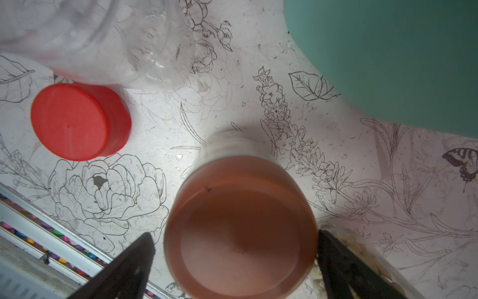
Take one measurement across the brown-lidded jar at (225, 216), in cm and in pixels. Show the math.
Real size ≈ 7.2 cm
Edge pixels: (168, 216), (313, 216)
Size in the image = 313 - 168 = 145 px
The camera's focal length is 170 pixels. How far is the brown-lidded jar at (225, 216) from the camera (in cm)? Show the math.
Depth = focal length · real size / size in the image = 170 · 7.2 / 145 = 8.4 cm
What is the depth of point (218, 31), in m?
0.164
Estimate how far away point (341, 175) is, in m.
0.207
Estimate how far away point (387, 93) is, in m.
0.124
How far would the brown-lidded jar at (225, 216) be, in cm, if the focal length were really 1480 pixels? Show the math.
Depth = focal length · real size / size in the image = 1480 · 7.2 / 145 = 73.5 cm
